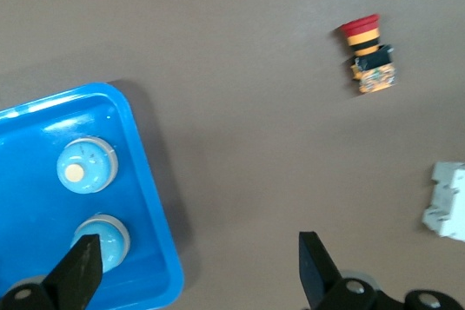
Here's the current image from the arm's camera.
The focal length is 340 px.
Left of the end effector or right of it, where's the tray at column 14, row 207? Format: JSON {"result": "left"}
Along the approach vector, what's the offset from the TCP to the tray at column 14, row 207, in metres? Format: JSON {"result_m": 0.237}
